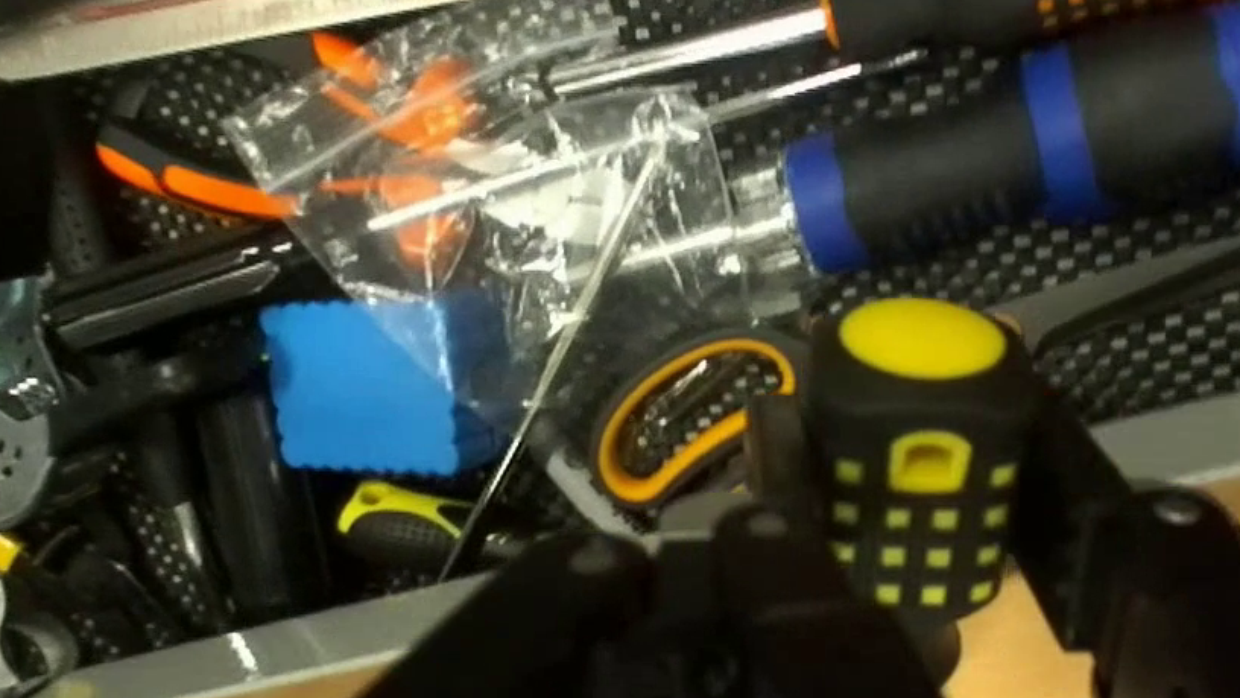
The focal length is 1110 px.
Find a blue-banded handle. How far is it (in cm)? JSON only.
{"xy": [1126, 114], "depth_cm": 24.3}
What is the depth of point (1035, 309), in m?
0.28
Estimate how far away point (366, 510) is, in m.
0.33
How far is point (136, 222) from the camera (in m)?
0.34
